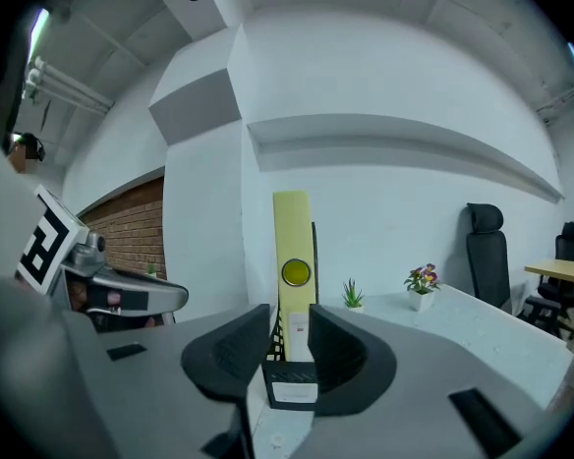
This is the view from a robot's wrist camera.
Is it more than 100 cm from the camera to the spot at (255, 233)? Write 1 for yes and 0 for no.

0

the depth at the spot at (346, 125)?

53.5 cm.

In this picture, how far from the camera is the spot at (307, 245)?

14.6 cm.

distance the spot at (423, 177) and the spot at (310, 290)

84.6 cm.

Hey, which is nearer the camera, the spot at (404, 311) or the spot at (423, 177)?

The spot at (404, 311).

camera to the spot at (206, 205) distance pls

50.9 cm.

